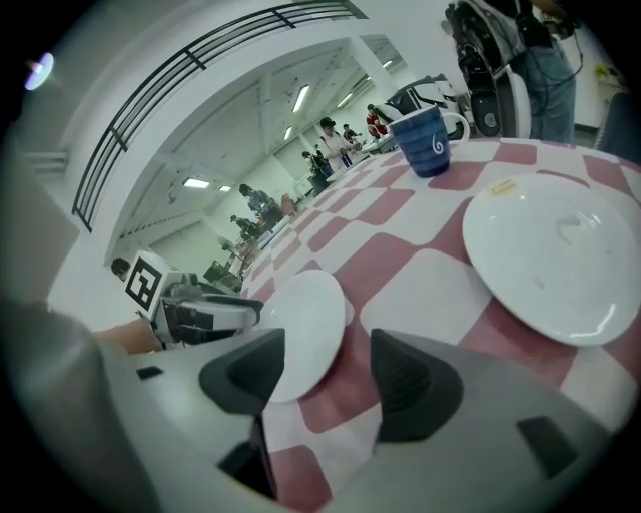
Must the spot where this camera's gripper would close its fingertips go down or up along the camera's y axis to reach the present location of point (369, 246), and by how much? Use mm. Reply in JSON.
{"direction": "up", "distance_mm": 64}

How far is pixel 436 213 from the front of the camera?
0.141 meters

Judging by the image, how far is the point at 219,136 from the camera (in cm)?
220.0

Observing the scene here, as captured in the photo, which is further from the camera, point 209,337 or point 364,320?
point 209,337

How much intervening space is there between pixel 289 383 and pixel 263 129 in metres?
4.685

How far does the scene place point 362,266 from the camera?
16.4 cm

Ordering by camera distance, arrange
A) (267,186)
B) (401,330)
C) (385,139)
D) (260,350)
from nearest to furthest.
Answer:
(260,350) → (401,330) → (385,139) → (267,186)

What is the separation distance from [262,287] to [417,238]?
0.935 ft

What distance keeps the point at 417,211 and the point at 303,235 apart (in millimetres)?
237

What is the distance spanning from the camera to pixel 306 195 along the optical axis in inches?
170.95

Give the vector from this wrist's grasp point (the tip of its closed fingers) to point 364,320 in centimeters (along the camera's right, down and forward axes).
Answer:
(3.9, 0.1, 1.3)

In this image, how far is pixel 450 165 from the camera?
6.91 inches

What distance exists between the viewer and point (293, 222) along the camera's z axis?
1.548 ft

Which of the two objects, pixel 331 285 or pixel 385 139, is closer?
pixel 331 285

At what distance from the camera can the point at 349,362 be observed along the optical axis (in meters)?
0.102

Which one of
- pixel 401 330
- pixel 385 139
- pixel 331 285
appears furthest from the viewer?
pixel 385 139

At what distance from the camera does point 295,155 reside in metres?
4.194

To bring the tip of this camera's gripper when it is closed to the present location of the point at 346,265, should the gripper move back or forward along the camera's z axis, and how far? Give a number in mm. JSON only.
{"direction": "forward", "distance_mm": 75}

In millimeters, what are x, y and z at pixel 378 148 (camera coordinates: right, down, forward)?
(805, -1669, 2000)

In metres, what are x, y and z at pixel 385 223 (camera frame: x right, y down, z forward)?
(0.076, -0.042, 0.187)

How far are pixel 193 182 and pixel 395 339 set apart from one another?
4.005 metres

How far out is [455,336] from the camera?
0.069 meters

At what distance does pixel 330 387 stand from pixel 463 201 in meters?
0.218

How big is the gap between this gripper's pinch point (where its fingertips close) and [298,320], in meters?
0.060

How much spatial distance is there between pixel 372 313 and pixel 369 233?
109mm

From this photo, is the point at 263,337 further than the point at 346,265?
No

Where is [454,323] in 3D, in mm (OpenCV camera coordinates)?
(82, 43, 75)
